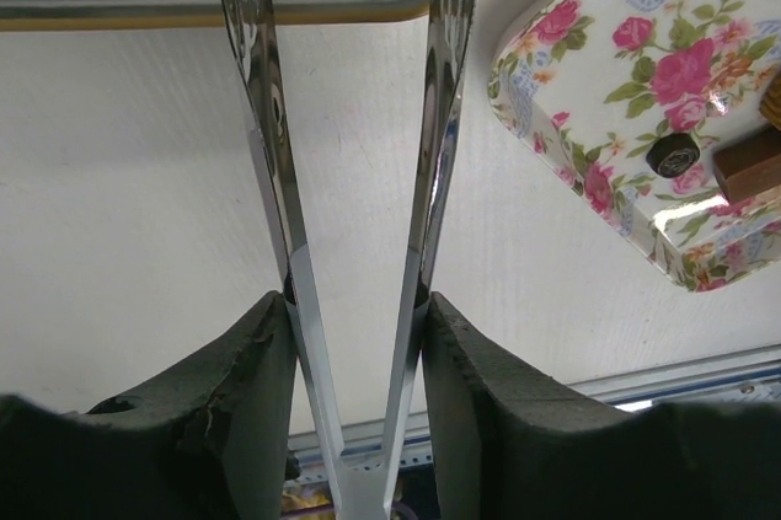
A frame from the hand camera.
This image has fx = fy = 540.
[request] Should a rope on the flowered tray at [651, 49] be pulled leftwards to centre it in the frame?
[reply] yes
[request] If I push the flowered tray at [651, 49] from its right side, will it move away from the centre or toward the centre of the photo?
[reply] toward the centre
